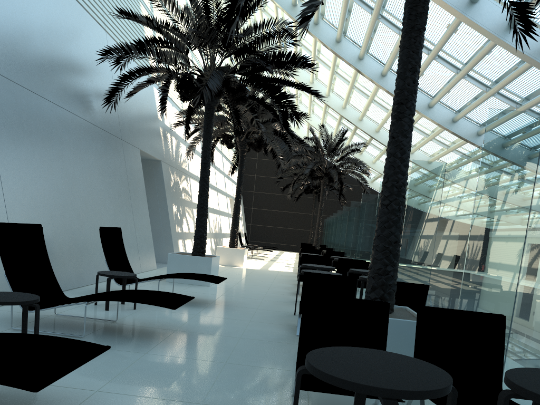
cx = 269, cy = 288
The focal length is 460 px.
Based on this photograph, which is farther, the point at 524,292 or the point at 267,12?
the point at 267,12

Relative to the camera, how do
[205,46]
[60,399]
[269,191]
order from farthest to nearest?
[269,191], [205,46], [60,399]

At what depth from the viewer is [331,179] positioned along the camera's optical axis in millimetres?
22723

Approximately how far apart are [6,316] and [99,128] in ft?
19.0

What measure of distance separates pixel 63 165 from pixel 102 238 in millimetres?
1804

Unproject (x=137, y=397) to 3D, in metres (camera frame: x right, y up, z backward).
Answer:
(-1.01, -0.83, -3.51)

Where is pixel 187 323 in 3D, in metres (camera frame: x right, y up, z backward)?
(-1.13, -0.48, -6.27)

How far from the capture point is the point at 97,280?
6847 millimetres

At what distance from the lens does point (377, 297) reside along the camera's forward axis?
15.9ft

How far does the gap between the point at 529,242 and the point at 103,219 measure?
8.10m

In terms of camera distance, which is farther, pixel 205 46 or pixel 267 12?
pixel 267 12

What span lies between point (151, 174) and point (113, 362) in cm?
1128

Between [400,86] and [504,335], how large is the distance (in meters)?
2.69

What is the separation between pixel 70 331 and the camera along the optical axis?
17.2ft

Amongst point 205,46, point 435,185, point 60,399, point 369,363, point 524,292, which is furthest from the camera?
point 205,46

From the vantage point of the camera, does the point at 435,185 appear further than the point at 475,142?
No

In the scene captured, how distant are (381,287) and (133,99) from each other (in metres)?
10.3

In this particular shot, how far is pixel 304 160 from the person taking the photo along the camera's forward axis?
75.8 feet

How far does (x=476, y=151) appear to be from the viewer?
5.71 m

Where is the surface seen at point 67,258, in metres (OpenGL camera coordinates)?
(-3.53, 0.52, -8.03)

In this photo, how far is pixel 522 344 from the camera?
4.08 m

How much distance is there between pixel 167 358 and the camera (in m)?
4.59

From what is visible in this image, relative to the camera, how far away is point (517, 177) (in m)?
4.18
